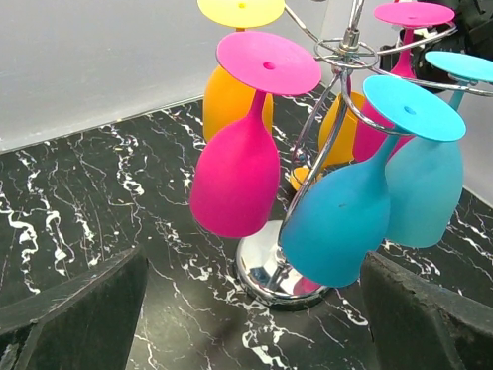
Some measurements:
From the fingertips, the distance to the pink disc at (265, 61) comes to 18 centimetres.
